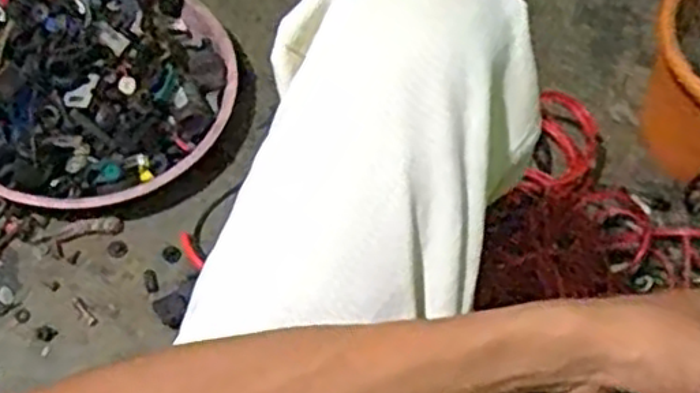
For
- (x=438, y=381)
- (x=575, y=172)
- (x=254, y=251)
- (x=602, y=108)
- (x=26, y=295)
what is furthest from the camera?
(x=602, y=108)

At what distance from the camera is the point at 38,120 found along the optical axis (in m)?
0.788

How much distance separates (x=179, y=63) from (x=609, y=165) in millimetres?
485

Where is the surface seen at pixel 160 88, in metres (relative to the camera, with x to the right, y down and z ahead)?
(-0.196, -0.112, 0.840)

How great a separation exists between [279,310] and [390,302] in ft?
0.178

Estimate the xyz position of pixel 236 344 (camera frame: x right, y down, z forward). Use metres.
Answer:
(-0.050, 0.066, 0.361)

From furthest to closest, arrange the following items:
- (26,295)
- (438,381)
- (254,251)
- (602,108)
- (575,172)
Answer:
(602,108)
(575,172)
(26,295)
(254,251)
(438,381)

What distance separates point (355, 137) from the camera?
40.3cm

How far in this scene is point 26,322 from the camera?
761mm

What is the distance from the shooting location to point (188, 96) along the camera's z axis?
2.806 feet

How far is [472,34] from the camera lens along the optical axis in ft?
1.338

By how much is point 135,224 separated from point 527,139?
483 millimetres

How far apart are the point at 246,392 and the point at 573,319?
0.149 metres

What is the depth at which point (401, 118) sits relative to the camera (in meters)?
0.400

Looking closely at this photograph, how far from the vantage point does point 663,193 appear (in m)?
0.964

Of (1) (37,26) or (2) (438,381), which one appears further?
(1) (37,26)

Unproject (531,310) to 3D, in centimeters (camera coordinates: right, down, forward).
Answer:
(7.9, 5.2, 39.1)

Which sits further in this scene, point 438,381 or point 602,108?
point 602,108

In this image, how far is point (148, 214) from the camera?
82.6cm

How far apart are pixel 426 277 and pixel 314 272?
56 mm

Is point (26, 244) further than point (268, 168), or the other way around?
point (26, 244)

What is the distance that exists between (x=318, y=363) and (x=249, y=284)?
0.076 m

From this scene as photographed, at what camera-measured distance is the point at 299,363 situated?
359mm
